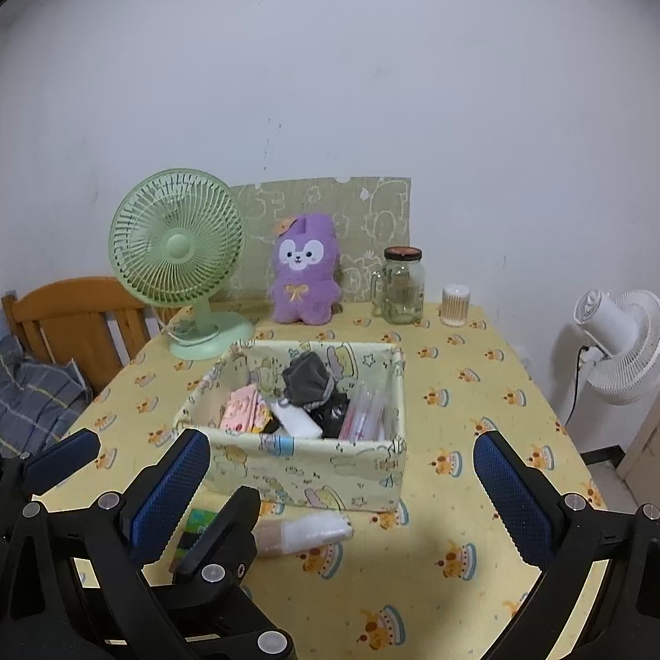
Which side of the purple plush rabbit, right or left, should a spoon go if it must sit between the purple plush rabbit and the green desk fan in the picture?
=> left
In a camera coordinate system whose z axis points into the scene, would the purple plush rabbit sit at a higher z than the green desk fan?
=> yes
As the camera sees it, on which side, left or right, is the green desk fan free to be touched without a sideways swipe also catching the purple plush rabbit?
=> left
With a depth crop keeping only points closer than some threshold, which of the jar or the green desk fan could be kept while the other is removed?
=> the green desk fan
